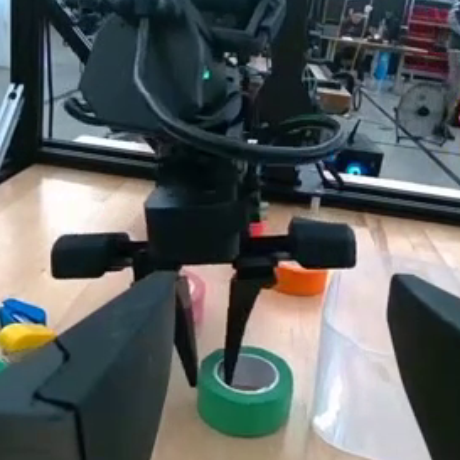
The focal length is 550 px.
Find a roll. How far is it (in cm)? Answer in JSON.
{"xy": [245, 408], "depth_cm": 33.0}
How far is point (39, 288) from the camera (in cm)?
46.2
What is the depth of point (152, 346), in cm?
8.8
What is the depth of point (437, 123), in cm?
449.1
